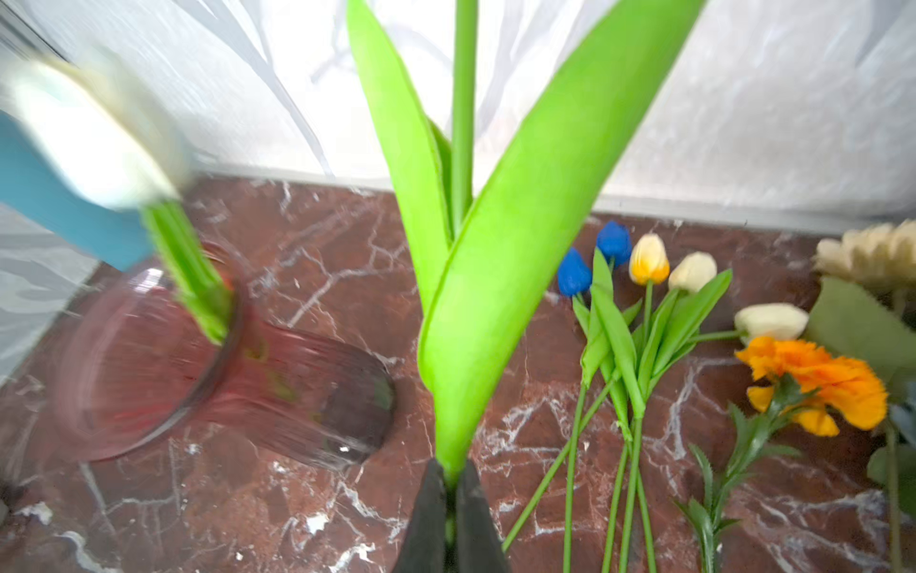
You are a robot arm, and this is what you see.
[request] If a gripper meant to grasp the rightmost of the blue tulip seen at (615, 245) or the orange marigold in the image slipped onto the other one, which did it end up grasping?
A) the orange marigold B) the blue tulip
[reply] B) the blue tulip
[request] Which way, right or left, should the view swing so the shot moves off the blue tulip seen at (615, 245) and onto the orange marigold?
A) left B) right
[reply] B) right
[request] Suppose a sheet of paper hides the photo's left half. Would most of the yellow tulip seen at (650, 267) be hidden?
A) yes B) no
[reply] B) no
